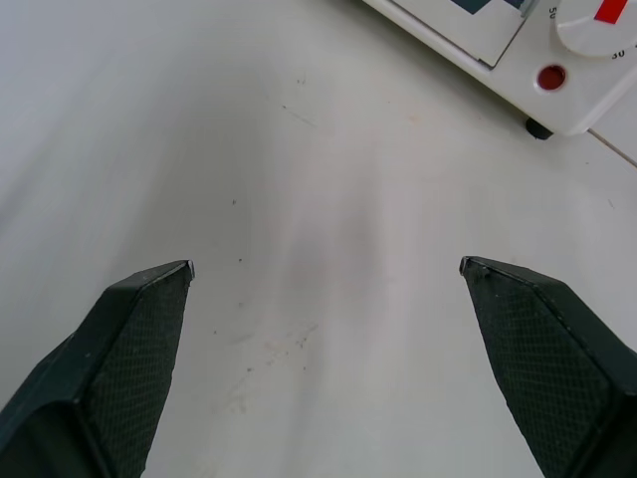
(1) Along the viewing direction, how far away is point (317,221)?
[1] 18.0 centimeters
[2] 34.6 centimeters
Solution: [1] 18.0 centimeters
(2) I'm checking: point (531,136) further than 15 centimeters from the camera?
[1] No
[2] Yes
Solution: [2] Yes
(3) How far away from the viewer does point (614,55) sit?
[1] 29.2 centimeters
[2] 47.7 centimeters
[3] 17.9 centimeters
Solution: [3] 17.9 centimeters
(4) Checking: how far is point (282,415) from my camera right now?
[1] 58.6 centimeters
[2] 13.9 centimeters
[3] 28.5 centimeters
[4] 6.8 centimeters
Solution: [2] 13.9 centimeters
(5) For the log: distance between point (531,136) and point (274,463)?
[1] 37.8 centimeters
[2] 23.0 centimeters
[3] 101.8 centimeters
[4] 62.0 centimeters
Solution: [2] 23.0 centimeters
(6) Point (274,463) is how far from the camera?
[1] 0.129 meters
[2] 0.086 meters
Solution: [1] 0.129 meters
